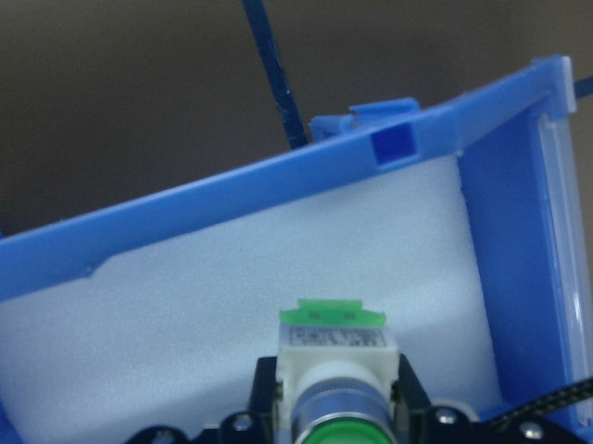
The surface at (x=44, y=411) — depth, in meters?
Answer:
0.247
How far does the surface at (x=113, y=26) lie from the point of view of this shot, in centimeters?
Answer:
22.5
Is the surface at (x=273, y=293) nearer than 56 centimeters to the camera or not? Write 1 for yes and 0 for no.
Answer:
1
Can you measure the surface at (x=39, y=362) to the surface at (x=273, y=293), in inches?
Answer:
5.4
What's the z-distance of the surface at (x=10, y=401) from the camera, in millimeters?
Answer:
243
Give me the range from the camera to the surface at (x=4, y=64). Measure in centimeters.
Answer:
22.4
